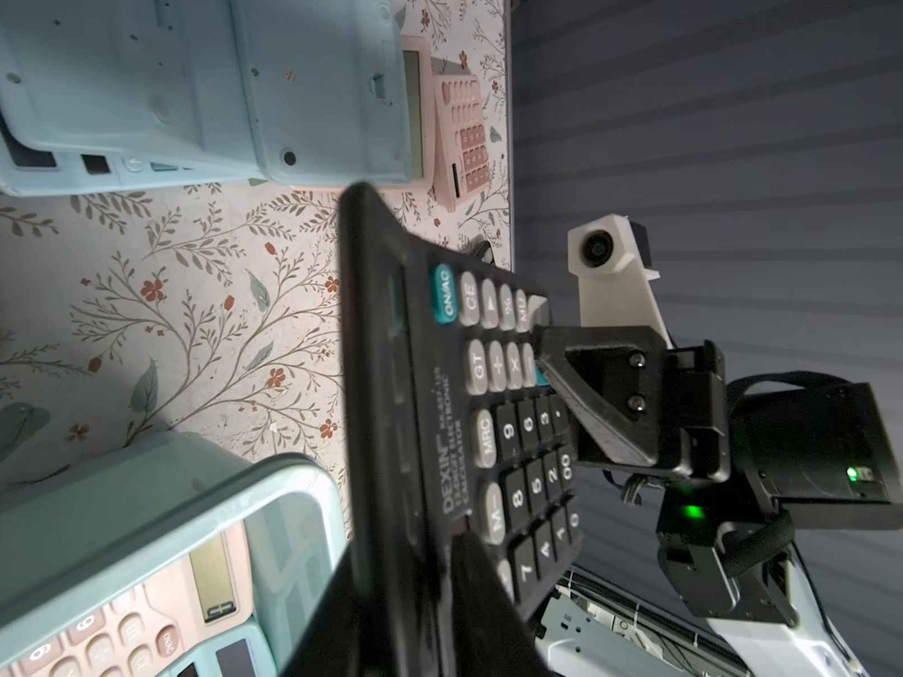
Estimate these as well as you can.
offset from gripper axis to the black calculator - right by 1.3 centimeters, then up by 2.3 centimeters
the black calculator forward distance from tips along the tool axis - 2.2 centimeters
